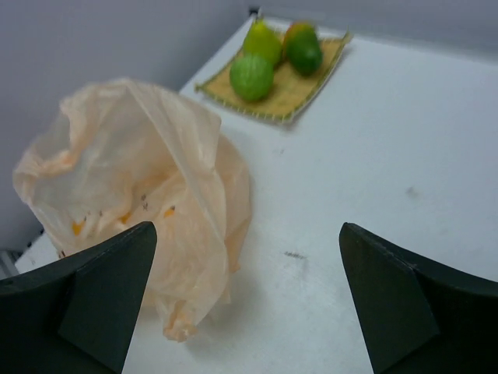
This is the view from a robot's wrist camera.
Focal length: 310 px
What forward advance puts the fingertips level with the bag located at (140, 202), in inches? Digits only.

8.3

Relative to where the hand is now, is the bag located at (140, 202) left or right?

left

